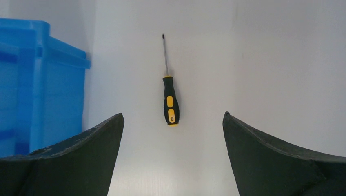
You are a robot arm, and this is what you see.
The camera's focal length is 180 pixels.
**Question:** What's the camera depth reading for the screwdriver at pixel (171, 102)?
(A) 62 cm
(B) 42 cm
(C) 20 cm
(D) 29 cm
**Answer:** D

